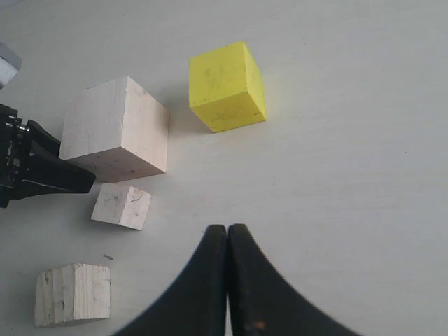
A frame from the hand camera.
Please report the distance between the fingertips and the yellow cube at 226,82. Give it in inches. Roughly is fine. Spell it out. nine inches
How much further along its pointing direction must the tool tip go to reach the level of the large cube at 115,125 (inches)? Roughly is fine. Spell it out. nine inches
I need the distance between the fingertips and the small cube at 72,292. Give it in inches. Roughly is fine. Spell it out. ten inches
